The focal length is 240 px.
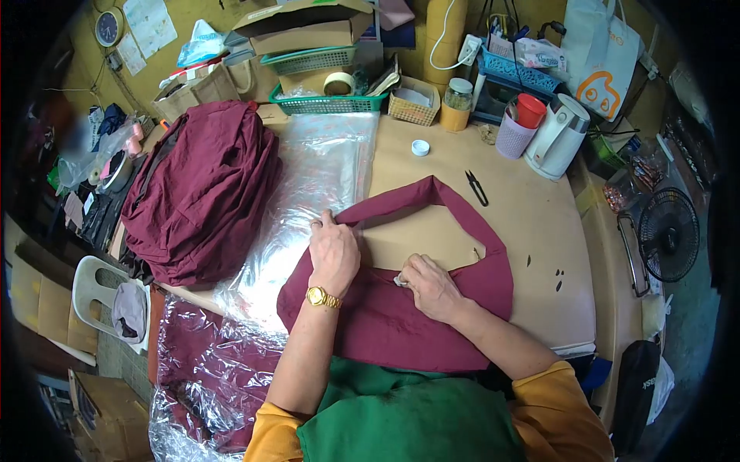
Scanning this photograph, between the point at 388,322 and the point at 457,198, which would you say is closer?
the point at 388,322

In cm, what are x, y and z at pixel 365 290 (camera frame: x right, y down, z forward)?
(-0.3, 9.5, 39.9)

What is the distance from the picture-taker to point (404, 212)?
45.9 cm

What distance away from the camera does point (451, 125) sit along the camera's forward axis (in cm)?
56.3

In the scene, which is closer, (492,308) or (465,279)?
(492,308)

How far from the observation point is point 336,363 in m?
0.41

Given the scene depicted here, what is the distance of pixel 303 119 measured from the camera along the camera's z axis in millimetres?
602

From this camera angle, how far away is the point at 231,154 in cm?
40.9

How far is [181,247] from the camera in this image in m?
0.30

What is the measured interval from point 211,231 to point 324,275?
0.683 ft

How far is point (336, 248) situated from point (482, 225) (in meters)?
0.26

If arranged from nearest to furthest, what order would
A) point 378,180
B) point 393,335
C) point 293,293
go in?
point 393,335, point 293,293, point 378,180

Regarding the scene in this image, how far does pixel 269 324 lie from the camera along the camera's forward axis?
38.4cm

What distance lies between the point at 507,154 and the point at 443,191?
0.911 ft

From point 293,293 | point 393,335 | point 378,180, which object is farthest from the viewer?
point 378,180

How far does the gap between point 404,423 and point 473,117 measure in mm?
714

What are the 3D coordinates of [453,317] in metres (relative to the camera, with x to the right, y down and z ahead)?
(0.137, 0.130, 0.341)

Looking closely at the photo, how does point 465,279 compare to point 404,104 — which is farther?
point 404,104

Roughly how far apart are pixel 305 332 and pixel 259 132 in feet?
1.32

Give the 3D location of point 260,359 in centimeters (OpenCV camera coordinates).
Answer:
(-22.9, 26.7, 42.1)

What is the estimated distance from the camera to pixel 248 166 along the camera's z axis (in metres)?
0.39

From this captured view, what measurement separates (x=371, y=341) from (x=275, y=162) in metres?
0.42

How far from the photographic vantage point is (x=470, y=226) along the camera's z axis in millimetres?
394
